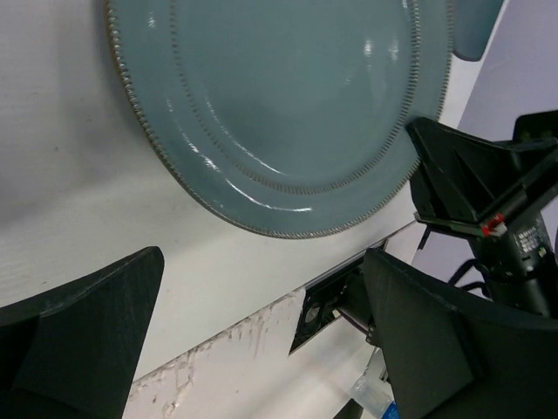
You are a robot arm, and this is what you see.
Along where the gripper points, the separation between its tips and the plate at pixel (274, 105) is 0.09 meters.
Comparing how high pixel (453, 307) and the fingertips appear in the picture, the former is lower.
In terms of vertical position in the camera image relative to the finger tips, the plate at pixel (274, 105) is further up.
